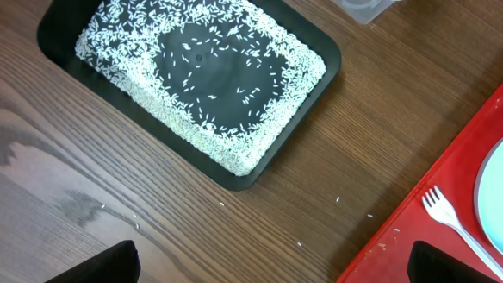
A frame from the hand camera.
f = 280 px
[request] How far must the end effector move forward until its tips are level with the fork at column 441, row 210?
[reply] 19.6 cm.
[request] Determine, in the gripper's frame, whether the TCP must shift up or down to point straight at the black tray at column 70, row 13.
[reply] Up.
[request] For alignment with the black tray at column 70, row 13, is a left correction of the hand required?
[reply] Yep.
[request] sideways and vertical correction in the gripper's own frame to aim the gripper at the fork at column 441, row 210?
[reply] 19.6 cm right, then 13.1 cm down.
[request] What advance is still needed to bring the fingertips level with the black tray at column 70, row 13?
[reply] 26.1 cm.
